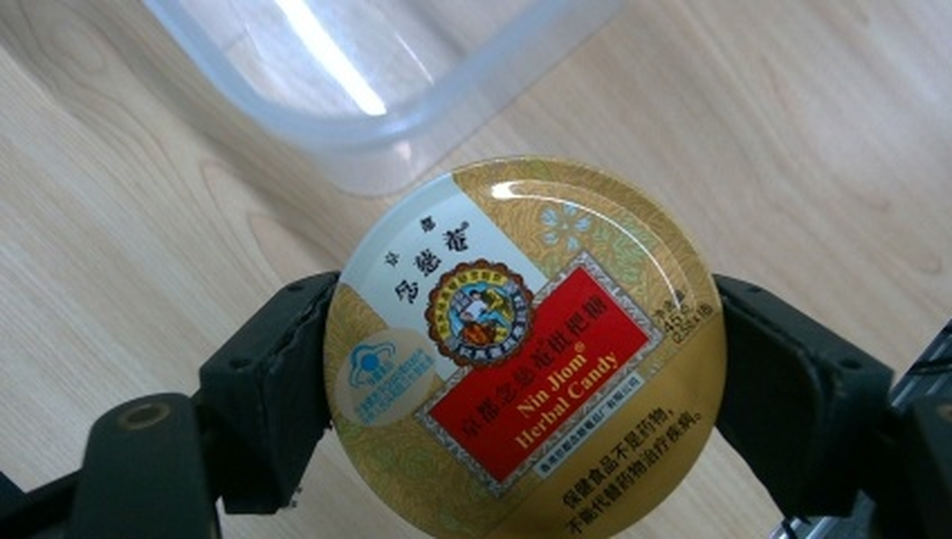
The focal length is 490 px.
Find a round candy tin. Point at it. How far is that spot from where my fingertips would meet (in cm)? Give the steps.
Where the fingertips would meet: pixel (513, 297), depth ≈ 11.2 cm
Round candy tin: pixel (524, 346), depth ≈ 7.5 cm
Ahead = object depth − fingertip depth = 7.5 − 11.2 = -3.7 cm
Right of the fingertips ≈ -0.1 cm
Down from the fingertips ≈ 0.5 cm
Total distance = √(ahead² + right² + down²) = √((-3.7)² + (-0.1)² + 0.5²) = 3.7 cm
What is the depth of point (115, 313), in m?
0.19
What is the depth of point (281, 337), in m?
0.07
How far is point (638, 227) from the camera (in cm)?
7.5
